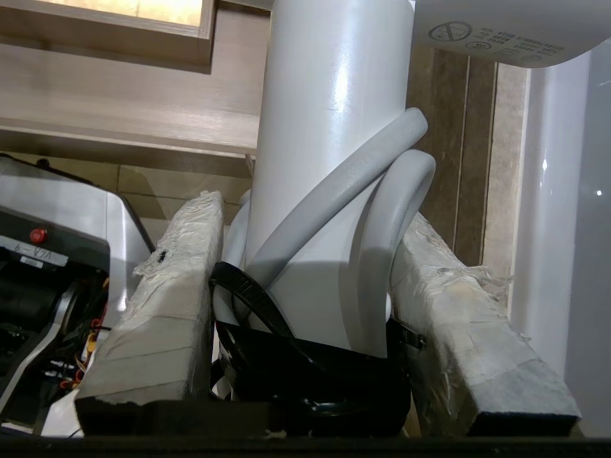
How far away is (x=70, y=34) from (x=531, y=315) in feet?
2.675

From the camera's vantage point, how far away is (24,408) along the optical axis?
72.4cm

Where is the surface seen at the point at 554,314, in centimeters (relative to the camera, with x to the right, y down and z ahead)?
(31.5, 10.9, 54.8)

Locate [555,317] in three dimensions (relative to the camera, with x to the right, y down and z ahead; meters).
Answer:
(0.316, 0.113, 0.548)

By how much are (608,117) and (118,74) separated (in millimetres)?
778

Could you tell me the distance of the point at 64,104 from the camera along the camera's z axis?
705mm

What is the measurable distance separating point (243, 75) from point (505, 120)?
1.554 ft

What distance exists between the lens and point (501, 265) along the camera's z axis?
0.553 m

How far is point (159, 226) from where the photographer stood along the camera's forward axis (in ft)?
3.189

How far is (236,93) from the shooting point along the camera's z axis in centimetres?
78.3

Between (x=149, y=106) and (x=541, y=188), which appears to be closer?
(x=541, y=188)

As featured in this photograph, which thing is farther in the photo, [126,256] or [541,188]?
[126,256]

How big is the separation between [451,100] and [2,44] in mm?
773

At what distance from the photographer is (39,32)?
2.128 ft

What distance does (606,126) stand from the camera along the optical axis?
57.7 cm

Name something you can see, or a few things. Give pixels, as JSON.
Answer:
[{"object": "white hair dryer", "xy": [330, 127]}, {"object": "coiled cord", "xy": [388, 210]}]

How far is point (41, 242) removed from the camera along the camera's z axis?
0.705m
